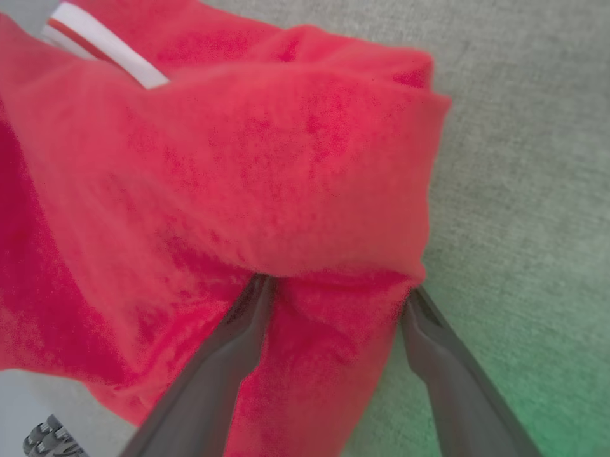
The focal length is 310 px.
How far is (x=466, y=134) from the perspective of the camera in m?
0.086

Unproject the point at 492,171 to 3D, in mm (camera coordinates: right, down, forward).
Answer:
(51, -16, 83)

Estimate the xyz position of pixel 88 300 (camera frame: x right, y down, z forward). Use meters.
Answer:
(-0.105, 0.035, 0.159)

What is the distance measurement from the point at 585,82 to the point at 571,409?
0.085m

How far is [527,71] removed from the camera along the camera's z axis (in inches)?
3.24

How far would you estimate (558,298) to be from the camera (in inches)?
2.89

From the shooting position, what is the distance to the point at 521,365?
7.6 cm

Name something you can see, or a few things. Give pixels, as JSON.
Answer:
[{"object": "red cloth", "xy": [210, 158]}]

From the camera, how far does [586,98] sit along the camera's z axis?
0.249 ft

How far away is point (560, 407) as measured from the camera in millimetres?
72

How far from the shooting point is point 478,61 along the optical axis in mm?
88

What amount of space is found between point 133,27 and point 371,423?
0.589 feet

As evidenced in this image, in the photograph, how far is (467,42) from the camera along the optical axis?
90 mm

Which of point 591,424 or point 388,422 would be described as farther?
point 388,422

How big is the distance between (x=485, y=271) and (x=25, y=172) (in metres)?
0.217
